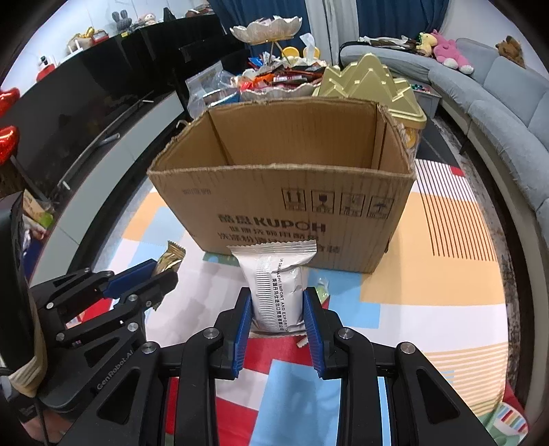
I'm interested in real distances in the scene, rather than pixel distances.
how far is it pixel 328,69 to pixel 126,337 41.2 centimeters.
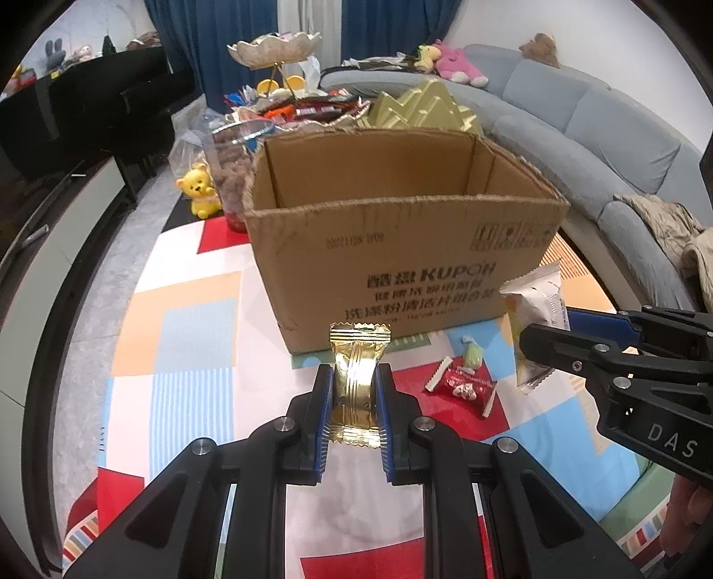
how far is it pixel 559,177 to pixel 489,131 50.3 centimeters.
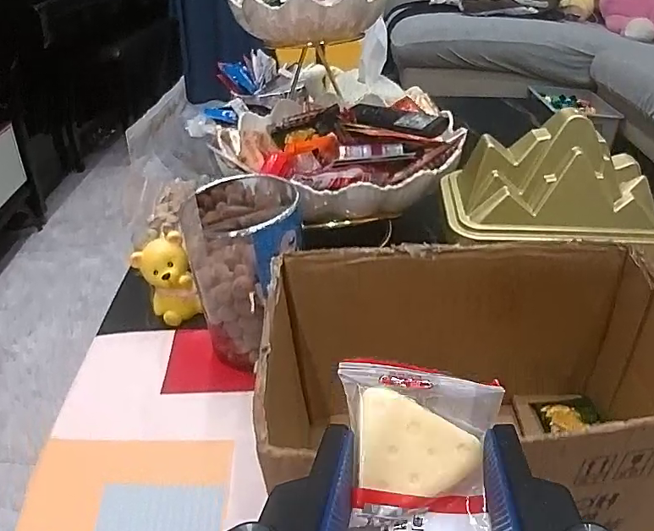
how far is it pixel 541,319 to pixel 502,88 168.7 centimeters.
